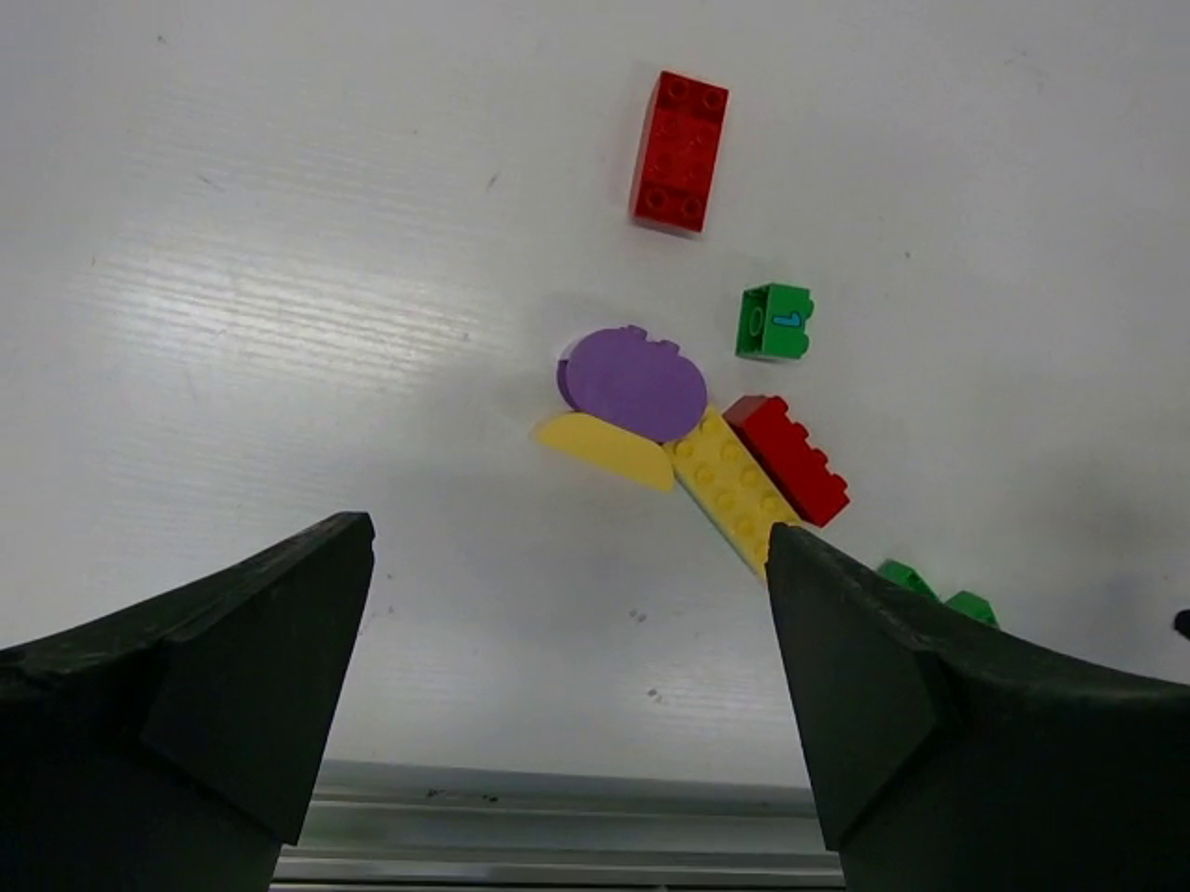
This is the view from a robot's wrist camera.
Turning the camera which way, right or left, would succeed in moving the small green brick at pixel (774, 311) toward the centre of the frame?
right
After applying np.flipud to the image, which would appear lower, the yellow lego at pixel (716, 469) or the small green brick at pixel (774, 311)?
the small green brick
